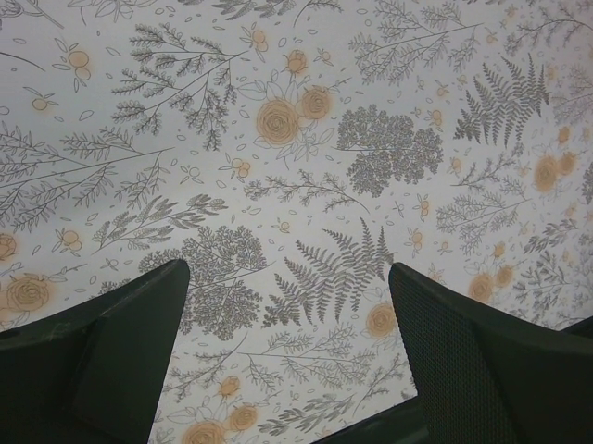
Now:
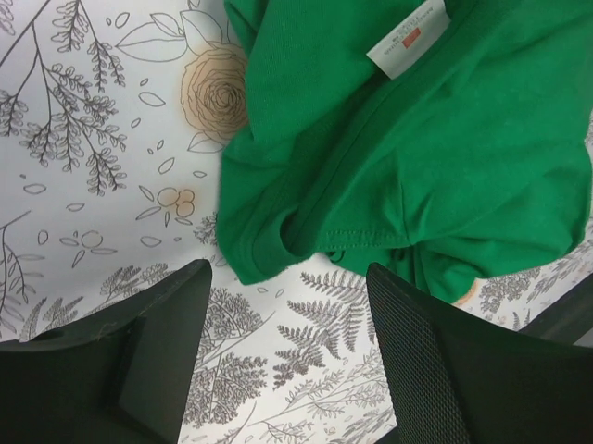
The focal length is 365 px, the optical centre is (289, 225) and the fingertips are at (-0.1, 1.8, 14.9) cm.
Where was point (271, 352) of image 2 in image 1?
[266, 293]
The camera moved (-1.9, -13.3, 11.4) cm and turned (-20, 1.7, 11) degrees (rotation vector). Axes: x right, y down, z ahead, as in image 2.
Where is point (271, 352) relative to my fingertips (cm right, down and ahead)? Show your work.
Match in image 1: (266, 293)
Lens distortion: small
Corrected for the turn = (266, 293) rotated by (20, -1.7, -11) degrees = (256, 169)
Disparity in y = 169 - 352 = -183 px
Pixels from centre = 169 - 225 = -56 px
Depth = (focal length * move down - pixels from centre * move ahead) / disparity = (365 * (-13.3) - (-56) * 11.4) / (-183) = (-4854.5 - (-638.4)) / (-183) = -4216.1 / (-183) = 23.0 cm
Right of the camera = (x - centre x) * depth / focal length = (271 - 289) * 23.0 / 365 = -1.1 cm
Down from the camera = (y - centre y) * depth / focal length = (352 - 225) * 23.0 / 365 = 8.0 cm
From the fingertips = (right, down, depth) - fingertips = (-1.1, 8.0, 23.0) - (-0.1, 1.8, 14.9) = (-1.0, 6.2, 8.1) cm
Between the fingers? no
